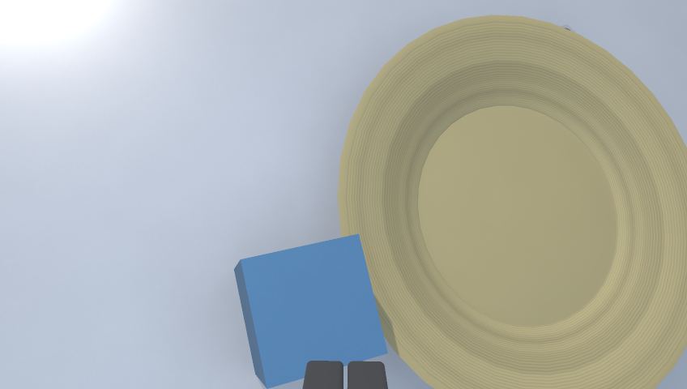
Q: left or right for the plate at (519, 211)
(1) left (2) right
A: 2
Q: i need the depth for the block
(1) 6.4 inches (2) 3.4 inches (3) 11.8 inches (4) 1.8 inches
A: 1
Q: The block sits on which side of the fingers, left or right?
(1) left (2) right
A: 1
